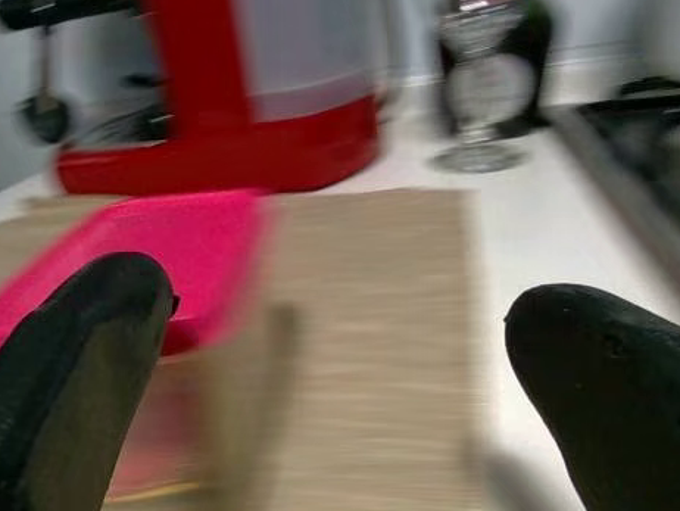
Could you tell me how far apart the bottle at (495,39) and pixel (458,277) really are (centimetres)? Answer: 21.3 centimetres
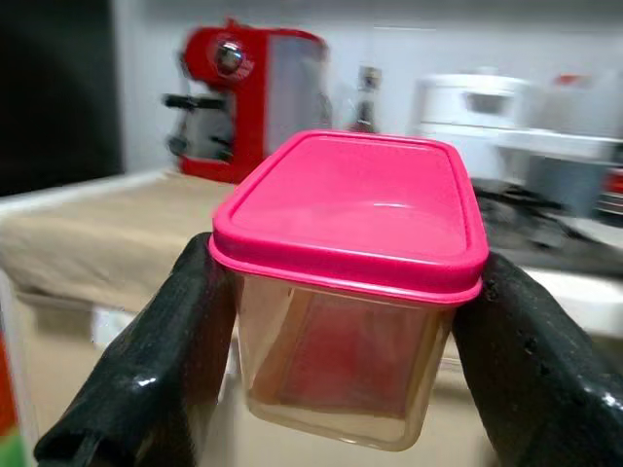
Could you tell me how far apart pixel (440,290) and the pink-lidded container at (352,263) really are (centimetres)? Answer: 1.7 centimetres
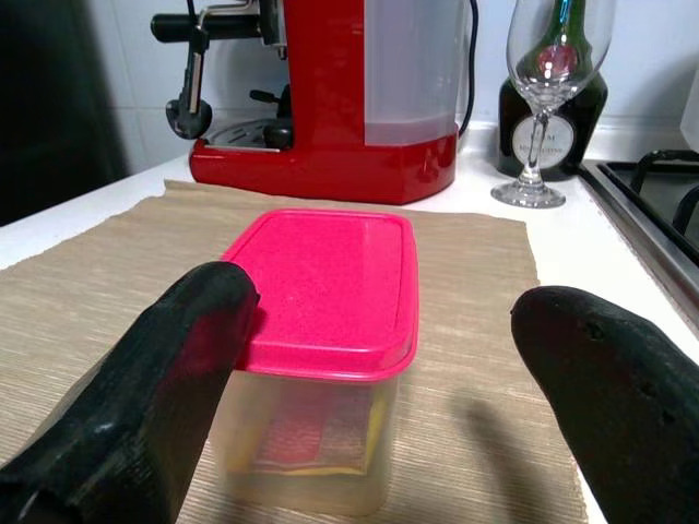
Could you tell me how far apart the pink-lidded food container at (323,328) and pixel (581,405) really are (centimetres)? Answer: 6.0 centimetres
